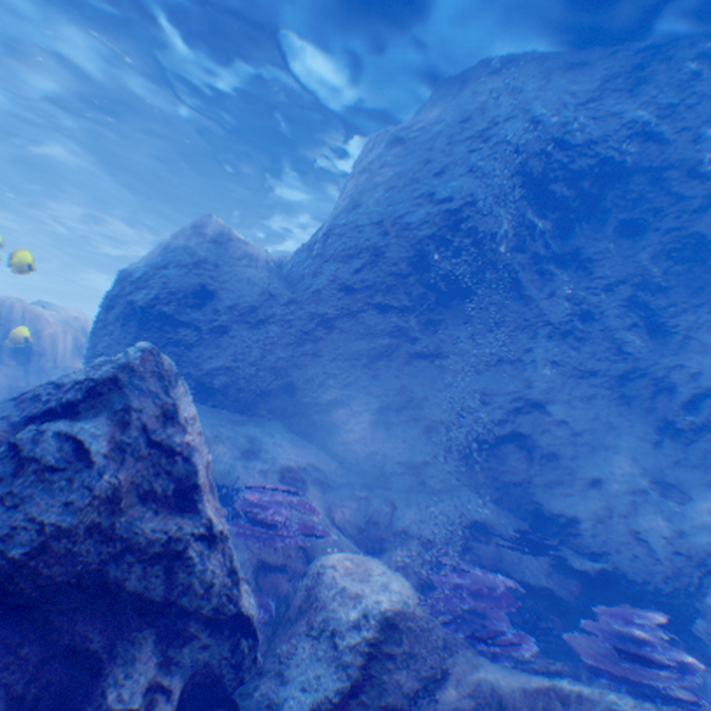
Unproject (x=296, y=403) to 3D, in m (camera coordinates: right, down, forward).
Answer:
(-1.10, 0.85, 10.20)

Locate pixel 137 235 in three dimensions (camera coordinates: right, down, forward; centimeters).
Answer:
(-1069, -590, 2620)

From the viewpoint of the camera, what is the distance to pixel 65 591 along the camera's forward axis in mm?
4320

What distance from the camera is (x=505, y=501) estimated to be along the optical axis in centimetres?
964

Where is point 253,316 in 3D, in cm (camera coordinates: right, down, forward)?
(-189, -74, 1004)

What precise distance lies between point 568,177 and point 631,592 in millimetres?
6775

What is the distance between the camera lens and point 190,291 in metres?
9.96

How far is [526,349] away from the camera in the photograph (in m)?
10.2

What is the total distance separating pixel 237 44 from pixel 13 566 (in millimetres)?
11553

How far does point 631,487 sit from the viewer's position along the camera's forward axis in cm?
932

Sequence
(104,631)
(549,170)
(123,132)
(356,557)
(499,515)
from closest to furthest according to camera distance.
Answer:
1. (104,631)
2. (356,557)
3. (499,515)
4. (549,170)
5. (123,132)

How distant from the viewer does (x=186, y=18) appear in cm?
1126

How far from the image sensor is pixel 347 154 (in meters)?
15.9

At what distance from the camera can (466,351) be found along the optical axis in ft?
33.2

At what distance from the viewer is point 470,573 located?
7.90m

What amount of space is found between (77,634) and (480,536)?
6.24 metres

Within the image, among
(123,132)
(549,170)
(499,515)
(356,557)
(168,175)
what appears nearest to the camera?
(356,557)

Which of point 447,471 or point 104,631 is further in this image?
point 447,471

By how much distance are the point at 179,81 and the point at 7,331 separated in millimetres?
7413

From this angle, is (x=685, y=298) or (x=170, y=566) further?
(x=685, y=298)

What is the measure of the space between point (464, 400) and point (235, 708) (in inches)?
239

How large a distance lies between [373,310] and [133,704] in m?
6.99

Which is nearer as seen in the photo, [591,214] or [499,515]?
[499,515]
